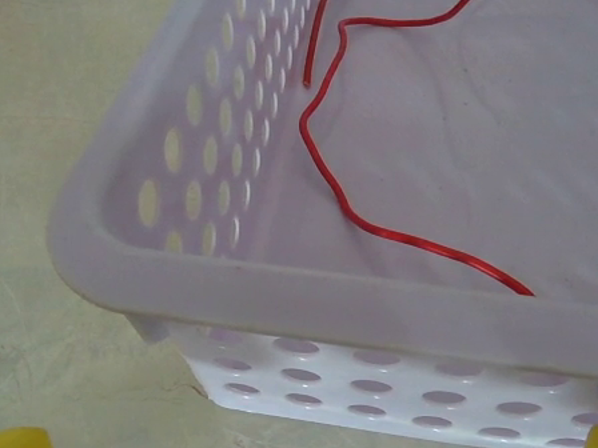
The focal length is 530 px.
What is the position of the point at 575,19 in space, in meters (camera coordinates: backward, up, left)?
(-0.255, 0.099, -0.134)

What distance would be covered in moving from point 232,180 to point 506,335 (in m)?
0.101

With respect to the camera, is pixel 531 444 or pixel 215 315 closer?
pixel 215 315

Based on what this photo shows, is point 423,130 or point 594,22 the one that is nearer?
point 423,130

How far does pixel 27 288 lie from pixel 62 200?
0.344ft

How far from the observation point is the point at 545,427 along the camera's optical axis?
0.110 m

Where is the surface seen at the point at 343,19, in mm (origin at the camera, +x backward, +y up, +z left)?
(-257, 98, -22)

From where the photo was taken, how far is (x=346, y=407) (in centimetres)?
12.2

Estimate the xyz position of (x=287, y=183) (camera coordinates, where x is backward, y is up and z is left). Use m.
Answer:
(-0.192, 0.015, 0.004)

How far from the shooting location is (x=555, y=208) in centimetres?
18.0

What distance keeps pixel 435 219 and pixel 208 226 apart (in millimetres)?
82

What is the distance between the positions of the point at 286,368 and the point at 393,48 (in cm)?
18.2

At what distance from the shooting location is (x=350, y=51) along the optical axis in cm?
24.5

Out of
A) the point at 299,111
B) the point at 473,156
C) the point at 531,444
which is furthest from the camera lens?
the point at 299,111

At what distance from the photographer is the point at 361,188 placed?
189mm

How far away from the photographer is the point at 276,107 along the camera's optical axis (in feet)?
0.663

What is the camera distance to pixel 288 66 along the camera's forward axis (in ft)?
0.712

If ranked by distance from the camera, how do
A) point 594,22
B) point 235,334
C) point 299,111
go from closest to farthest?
point 235,334 → point 299,111 → point 594,22

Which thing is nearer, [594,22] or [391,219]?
[391,219]

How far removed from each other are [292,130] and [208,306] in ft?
0.476

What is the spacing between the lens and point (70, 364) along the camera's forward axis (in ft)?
0.504

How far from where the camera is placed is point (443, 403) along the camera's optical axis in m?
0.108

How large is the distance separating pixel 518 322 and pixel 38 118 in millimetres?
219
